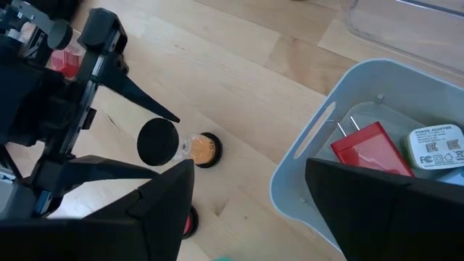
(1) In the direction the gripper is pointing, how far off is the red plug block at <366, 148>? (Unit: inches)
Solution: 4 inches.
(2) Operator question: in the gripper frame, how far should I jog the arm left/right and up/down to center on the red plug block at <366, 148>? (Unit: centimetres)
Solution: Right by 11 centimetres and down by 3 centimetres.
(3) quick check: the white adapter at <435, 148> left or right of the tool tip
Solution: Right.
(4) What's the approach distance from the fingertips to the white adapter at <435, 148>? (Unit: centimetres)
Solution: 6 centimetres.
